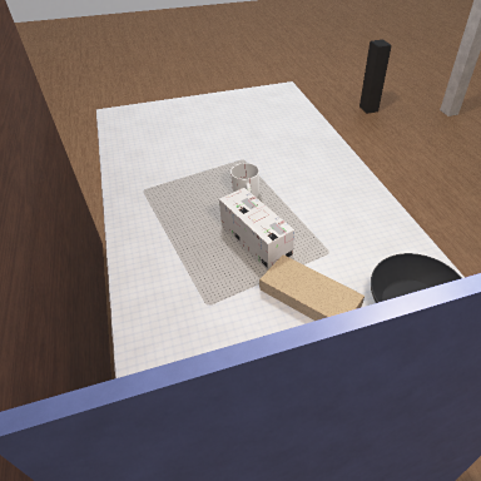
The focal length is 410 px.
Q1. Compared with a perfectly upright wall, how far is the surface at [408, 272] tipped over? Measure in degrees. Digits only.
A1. 42

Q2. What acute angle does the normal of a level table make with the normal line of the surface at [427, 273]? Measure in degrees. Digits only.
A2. 52

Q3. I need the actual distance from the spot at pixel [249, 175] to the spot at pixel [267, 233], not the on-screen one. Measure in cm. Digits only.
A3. 30.3

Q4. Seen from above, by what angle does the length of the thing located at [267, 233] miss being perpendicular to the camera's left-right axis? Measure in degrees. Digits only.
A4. 32

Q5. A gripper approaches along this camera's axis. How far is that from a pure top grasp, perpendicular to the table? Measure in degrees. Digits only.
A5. 46

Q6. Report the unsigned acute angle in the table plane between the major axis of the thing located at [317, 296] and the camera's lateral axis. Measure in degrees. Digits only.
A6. 38

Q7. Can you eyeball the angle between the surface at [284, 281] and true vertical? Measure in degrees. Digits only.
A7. 90

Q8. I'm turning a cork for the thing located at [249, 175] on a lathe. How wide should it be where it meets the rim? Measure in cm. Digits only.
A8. 7.3

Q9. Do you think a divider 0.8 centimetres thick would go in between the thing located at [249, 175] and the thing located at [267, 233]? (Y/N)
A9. Y

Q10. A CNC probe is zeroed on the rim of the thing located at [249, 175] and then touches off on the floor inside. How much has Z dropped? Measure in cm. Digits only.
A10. 7.1

